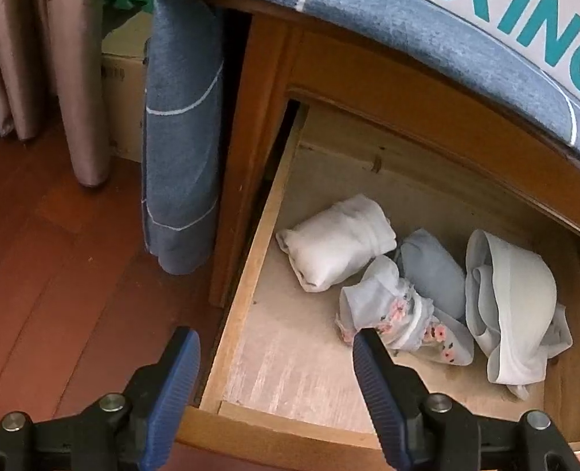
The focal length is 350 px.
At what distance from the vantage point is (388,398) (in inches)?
3.01

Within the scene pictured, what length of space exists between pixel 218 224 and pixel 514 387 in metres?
0.333

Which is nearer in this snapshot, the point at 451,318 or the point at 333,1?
the point at 333,1

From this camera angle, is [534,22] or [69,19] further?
[69,19]

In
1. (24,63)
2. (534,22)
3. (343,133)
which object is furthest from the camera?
(24,63)

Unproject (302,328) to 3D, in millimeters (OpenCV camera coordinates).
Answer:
(10, 72, 266)

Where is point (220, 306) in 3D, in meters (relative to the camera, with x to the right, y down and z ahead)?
(-0.102, 0.106, 0.510)

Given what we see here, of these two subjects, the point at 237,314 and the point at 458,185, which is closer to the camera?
the point at 237,314

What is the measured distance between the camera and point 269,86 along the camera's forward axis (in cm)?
19.6

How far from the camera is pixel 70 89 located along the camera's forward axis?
0.378 meters

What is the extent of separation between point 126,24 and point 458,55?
585 millimetres

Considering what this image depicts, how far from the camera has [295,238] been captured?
0.264m

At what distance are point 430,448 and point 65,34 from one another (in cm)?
48.3

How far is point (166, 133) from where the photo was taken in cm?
17.5

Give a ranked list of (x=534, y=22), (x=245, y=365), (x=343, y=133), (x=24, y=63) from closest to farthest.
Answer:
(x=534, y=22), (x=245, y=365), (x=343, y=133), (x=24, y=63)

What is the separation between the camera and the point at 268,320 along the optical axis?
0.861ft

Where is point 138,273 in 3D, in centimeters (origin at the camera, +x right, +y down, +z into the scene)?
(-23.5, 5.9, 50.9)

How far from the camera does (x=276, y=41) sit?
170mm

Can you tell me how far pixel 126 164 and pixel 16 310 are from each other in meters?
0.334

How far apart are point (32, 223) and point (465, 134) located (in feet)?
2.081

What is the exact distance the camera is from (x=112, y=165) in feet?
1.946

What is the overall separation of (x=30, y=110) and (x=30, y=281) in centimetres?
34.0

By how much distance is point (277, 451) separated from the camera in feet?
0.362
